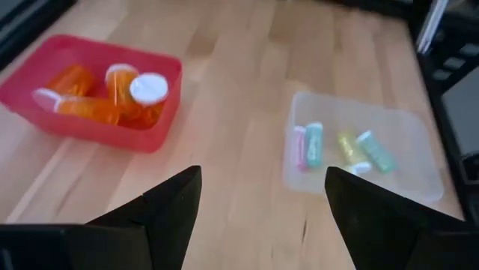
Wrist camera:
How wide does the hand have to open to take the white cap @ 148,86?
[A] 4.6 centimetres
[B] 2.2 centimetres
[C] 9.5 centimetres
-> A
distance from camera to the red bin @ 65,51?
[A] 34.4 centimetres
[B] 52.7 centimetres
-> A
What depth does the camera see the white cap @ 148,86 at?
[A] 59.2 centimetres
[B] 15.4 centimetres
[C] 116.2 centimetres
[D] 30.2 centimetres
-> D
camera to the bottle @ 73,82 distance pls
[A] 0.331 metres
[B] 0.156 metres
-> A
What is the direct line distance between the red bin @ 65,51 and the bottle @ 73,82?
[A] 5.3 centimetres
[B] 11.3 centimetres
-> A
